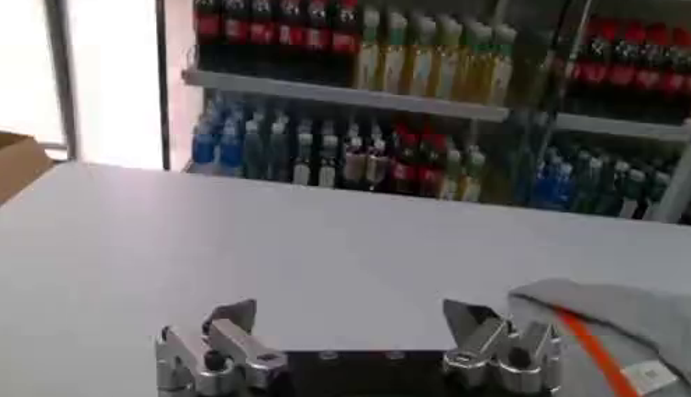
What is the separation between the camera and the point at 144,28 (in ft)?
5.749

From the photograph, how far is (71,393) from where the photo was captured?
0.261 meters

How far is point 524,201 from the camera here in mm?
1258

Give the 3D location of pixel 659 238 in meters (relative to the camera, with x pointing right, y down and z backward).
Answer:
(0.362, 0.046, -0.545)

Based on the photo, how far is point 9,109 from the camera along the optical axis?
74.55 inches

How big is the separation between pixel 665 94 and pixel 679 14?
0.430 m

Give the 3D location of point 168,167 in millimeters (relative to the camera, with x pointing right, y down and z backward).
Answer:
(-478, -84, -1218)

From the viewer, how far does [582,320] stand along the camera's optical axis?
1.280 feet

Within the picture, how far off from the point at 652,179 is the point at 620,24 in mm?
460

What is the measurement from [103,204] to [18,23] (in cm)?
181.1

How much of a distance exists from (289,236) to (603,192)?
4.156 ft

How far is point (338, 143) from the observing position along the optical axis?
1381mm

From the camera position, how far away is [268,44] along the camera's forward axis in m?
1.196

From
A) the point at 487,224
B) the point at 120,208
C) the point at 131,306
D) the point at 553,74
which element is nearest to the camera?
the point at 131,306

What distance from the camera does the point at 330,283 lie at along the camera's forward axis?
0.389m

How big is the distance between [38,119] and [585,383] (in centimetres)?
222.7

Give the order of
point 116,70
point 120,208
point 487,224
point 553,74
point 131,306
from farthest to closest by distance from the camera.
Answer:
point 116,70 > point 553,74 > point 487,224 > point 120,208 > point 131,306

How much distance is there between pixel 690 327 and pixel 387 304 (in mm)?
262

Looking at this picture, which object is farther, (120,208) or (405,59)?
(405,59)

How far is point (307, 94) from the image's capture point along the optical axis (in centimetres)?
122.5

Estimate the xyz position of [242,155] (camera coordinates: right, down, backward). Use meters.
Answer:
(-0.298, -0.122, -1.312)

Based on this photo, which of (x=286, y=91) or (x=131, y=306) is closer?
(x=131, y=306)

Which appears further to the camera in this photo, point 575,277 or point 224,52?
point 224,52
